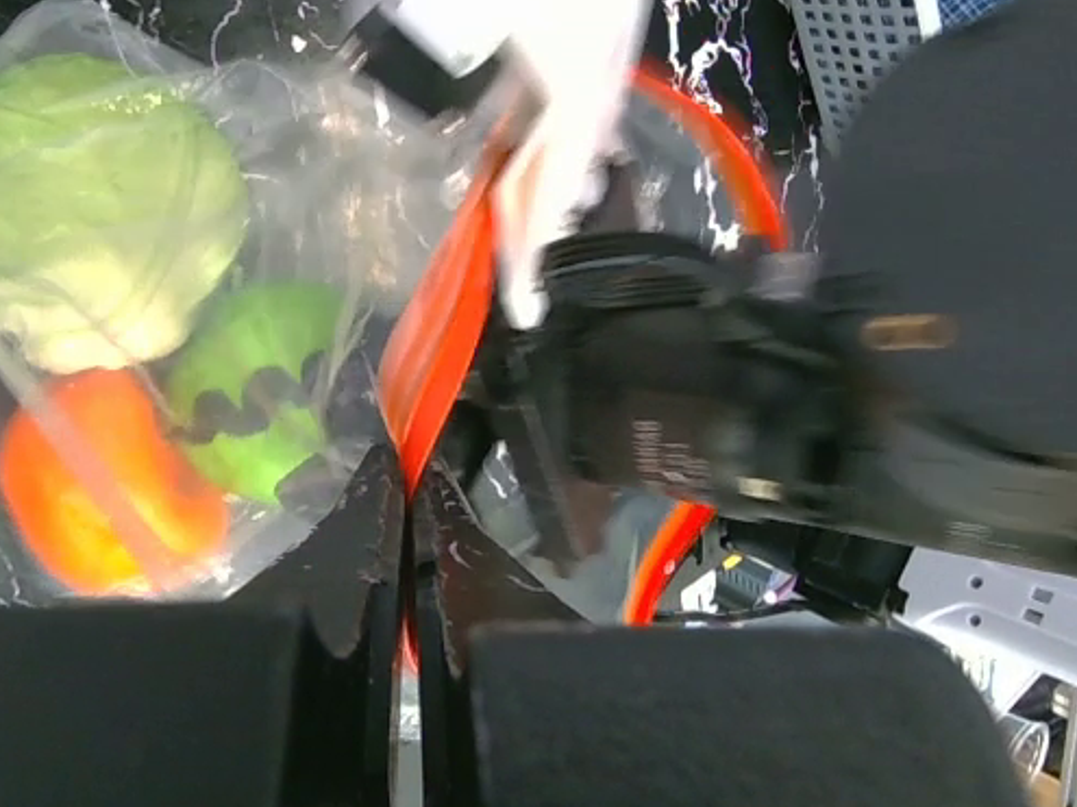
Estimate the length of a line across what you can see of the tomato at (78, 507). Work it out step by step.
Real span ≈ 5.9 cm
Edge pixels: (26, 545), (169, 442)
Span in the image = √((169 - 26)² + (545 - 442)²) = 176 px
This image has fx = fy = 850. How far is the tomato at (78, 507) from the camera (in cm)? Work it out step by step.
Depth = focal length · real span / span in the image = 850 · 5.9 / 176 = 28.5 cm
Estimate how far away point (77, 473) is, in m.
0.27
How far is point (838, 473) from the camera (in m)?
0.16
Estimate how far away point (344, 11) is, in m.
0.35
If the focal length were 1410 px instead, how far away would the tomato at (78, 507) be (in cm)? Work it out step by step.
Depth = focal length · real span / span in the image = 1410 · 5.9 / 176 = 47.3 cm
